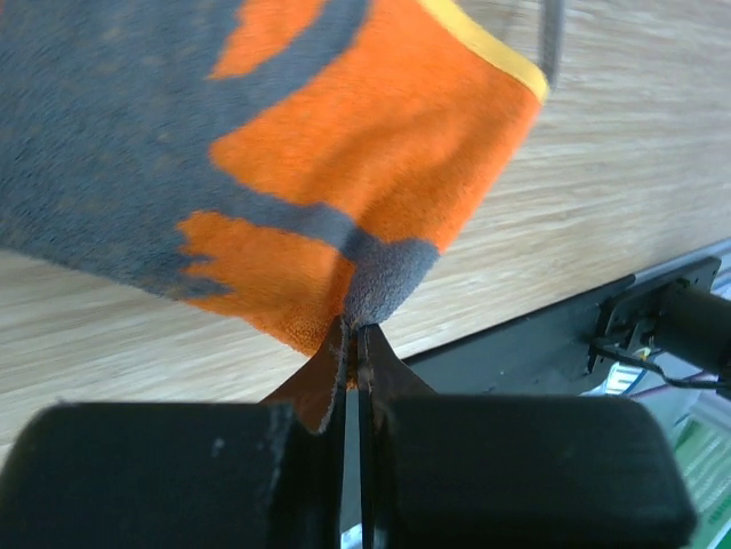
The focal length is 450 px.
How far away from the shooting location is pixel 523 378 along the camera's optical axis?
0.316 m

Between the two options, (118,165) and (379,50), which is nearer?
(118,165)

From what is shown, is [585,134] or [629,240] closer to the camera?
[585,134]

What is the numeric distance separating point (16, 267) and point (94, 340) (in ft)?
0.105

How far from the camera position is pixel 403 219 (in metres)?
0.171

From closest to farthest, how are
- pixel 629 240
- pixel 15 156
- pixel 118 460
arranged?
pixel 118 460 < pixel 15 156 < pixel 629 240

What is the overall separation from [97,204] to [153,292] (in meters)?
0.033

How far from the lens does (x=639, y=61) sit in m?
0.249

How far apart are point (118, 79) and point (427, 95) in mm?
105

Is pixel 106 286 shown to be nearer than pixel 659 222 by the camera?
Yes

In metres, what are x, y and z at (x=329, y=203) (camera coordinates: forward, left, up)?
(0.162, 0.013, 0.027)

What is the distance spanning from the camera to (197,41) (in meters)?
0.125

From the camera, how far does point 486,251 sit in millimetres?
240

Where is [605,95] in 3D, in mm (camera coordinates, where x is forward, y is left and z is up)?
(244, -131, 100)

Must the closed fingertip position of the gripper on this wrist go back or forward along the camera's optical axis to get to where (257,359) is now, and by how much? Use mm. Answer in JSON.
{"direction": "forward", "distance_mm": 34}

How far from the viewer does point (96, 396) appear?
0.496 ft

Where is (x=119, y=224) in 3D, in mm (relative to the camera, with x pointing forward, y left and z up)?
(134, 74, 16)

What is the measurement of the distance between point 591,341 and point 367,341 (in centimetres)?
29.6

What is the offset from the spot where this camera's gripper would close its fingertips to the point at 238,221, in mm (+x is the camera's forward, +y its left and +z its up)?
(4, 41, 37)

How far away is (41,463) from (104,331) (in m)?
0.130

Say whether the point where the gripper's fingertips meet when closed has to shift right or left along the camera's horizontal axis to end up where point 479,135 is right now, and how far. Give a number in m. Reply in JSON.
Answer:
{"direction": "right", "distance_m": 0.048}

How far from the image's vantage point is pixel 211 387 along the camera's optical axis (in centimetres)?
17.6

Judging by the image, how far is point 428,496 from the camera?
0.099 ft

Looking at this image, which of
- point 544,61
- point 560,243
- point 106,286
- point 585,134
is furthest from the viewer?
point 560,243

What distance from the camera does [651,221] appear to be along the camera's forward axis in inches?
13.39

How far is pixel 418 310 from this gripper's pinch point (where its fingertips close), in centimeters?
8.4
